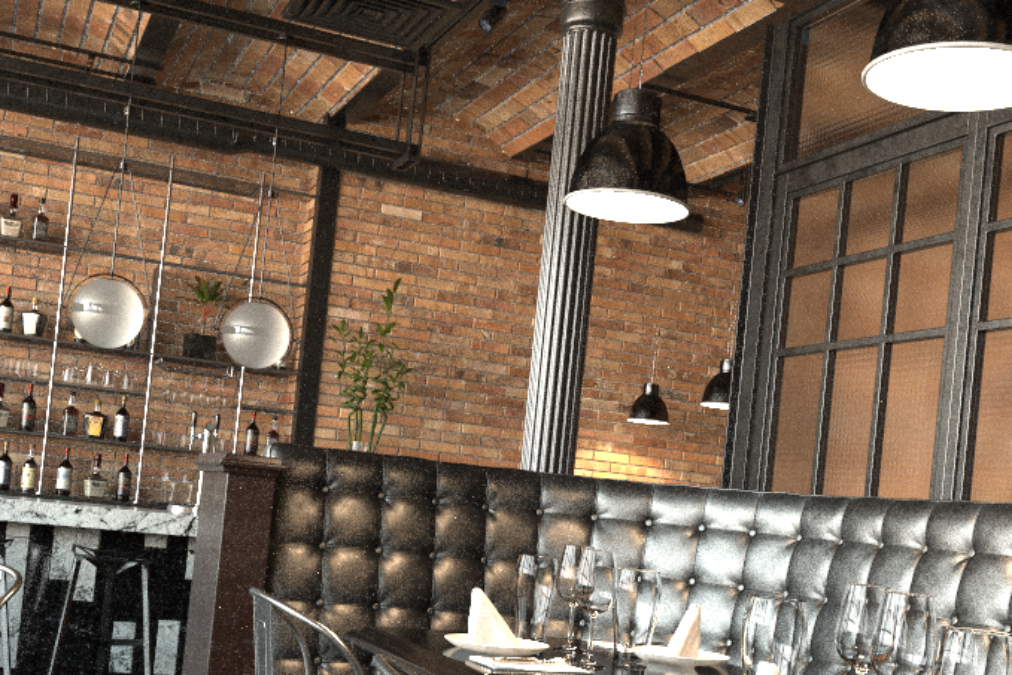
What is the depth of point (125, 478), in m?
8.246
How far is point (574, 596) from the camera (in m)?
3.002
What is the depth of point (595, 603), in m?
2.723
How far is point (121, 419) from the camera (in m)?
8.242
